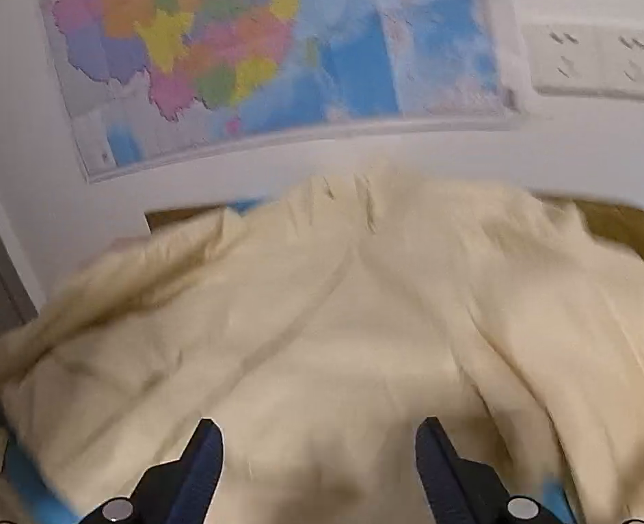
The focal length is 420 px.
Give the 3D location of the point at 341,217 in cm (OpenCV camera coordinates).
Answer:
(2.5, -5.8, 54.8)

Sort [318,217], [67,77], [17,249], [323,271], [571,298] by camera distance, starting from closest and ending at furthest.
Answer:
1. [571,298]
2. [323,271]
3. [318,217]
4. [67,77]
5. [17,249]

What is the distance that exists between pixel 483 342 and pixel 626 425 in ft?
0.360

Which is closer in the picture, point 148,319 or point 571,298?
point 571,298

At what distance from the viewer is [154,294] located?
0.469m

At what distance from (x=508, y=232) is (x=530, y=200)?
0.045 metres

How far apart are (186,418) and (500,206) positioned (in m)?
0.315

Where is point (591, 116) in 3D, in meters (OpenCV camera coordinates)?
(0.305, -0.181, 0.395)

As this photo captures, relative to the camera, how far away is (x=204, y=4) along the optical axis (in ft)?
1.859

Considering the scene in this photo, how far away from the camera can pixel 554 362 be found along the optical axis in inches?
8.59

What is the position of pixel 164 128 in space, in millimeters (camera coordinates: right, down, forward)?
(-288, -259, 727)

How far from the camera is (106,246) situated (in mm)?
1005

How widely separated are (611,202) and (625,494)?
0.363 metres

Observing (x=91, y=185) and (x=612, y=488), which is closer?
(x=612, y=488)

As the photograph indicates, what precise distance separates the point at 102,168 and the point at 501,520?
100.9cm

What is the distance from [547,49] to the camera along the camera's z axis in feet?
1.279

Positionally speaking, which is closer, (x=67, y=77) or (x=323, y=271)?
(x=323, y=271)

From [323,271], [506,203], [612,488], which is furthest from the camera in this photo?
[323,271]

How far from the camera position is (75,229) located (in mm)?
1050

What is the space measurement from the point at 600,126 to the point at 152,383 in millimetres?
537

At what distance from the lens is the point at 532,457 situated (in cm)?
19.5

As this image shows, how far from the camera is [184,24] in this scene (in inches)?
23.59

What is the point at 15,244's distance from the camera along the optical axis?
1307 millimetres
